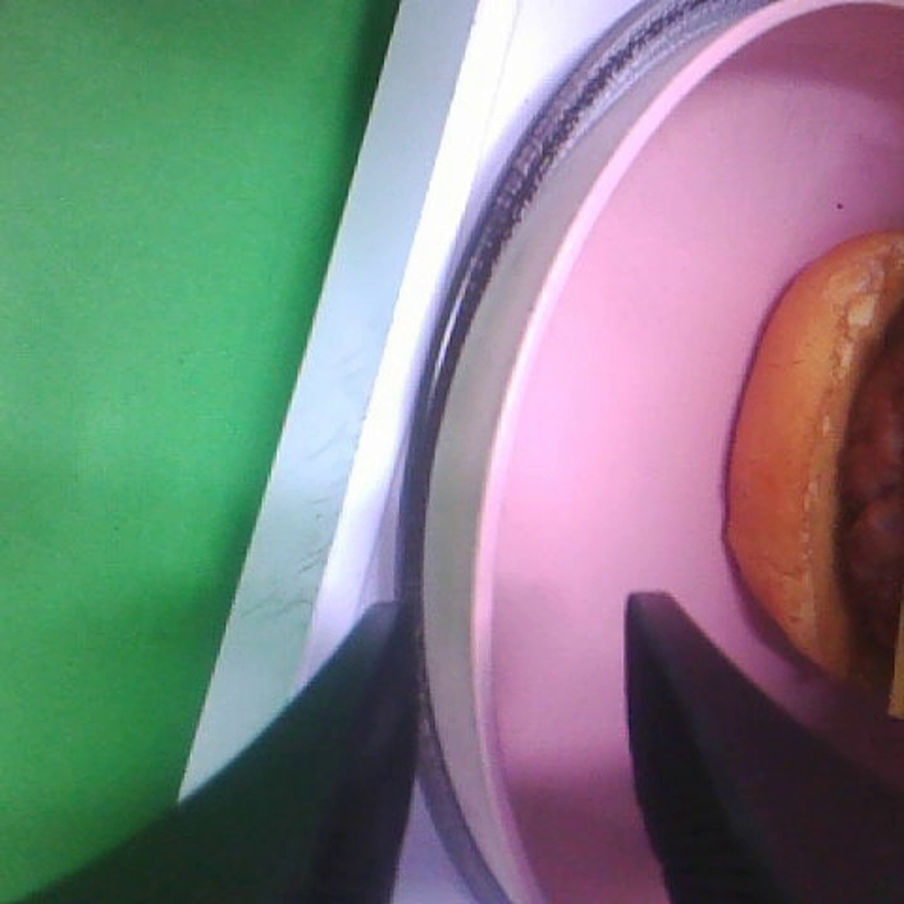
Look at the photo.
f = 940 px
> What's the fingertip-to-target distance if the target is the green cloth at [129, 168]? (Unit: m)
About 0.111 m.
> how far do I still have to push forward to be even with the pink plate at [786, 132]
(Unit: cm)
About 9.7 cm.
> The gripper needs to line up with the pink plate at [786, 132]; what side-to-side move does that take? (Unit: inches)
2.3 in right.
